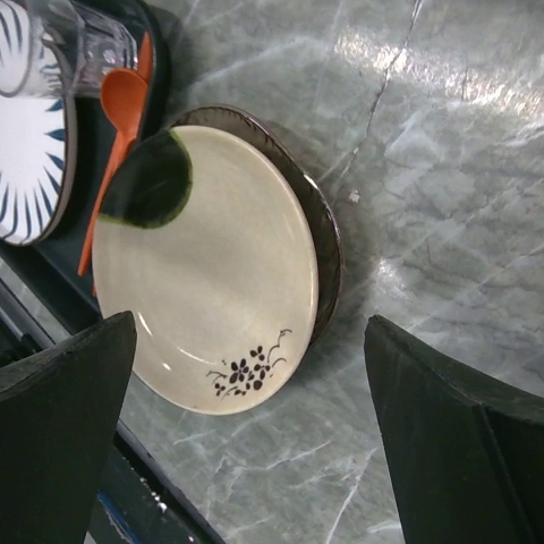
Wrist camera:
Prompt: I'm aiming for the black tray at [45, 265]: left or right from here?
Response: Left.

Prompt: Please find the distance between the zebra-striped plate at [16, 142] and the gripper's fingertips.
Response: Around 13.6 inches.

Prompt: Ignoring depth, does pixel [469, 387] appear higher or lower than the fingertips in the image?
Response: Lower.

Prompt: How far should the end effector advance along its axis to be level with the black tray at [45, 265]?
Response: Around 6.7 inches.

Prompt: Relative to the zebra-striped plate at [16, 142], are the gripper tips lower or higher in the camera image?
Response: Lower.

